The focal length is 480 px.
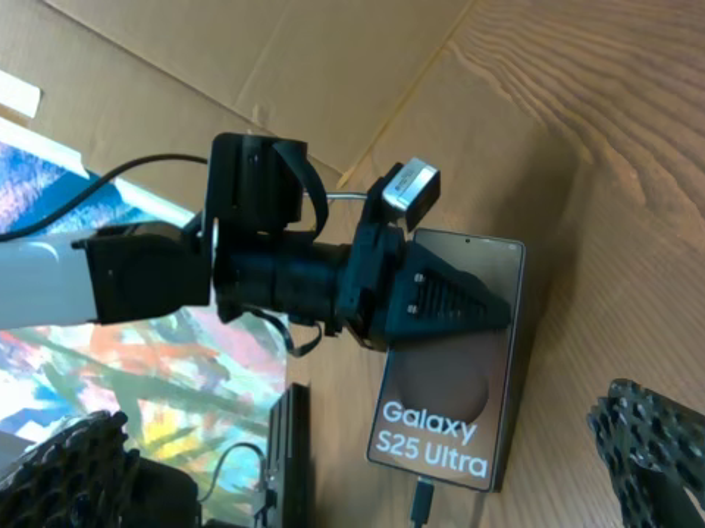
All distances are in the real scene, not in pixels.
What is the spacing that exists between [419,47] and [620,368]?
2.014 ft

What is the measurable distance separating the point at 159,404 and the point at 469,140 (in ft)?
3.310

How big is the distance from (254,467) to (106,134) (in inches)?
37.35

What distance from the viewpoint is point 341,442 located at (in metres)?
0.461

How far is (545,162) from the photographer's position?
1.242 ft

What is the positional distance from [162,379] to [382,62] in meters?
0.858

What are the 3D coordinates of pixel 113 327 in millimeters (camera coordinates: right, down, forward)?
(-520, 139, 1024)

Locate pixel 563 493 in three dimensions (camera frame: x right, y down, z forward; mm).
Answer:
(109, 119, 247)

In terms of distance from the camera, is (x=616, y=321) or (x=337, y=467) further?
(x=337, y=467)

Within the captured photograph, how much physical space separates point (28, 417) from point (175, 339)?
494 millimetres

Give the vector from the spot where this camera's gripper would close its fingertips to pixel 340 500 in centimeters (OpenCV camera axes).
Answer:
(-0.9, 17.4, 32.4)

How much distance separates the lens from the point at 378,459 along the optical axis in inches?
11.75

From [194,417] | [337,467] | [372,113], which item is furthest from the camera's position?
[194,417]

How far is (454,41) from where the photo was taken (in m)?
0.673

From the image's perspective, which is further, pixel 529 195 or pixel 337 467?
pixel 337 467

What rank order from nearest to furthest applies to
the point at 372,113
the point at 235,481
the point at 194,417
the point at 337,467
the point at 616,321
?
1. the point at 616,321
2. the point at 337,467
3. the point at 372,113
4. the point at 194,417
5. the point at 235,481

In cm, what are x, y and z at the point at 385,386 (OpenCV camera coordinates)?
(2.2, 8.0, 31.3)

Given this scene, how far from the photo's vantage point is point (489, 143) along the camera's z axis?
46.7cm

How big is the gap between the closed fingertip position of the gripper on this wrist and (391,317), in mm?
199

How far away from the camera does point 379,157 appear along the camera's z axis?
0.734m

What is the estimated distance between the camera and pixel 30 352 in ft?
3.455

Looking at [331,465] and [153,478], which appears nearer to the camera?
[153,478]

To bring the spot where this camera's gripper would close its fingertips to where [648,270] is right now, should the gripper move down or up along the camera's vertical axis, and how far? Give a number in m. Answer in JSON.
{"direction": "up", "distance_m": 0.031}

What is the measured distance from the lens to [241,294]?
1.077 feet

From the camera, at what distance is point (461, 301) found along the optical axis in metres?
0.302

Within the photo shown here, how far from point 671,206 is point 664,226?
0.50 inches

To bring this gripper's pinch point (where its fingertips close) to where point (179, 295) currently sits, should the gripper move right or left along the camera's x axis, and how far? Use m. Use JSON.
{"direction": "left", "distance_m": 0.110}
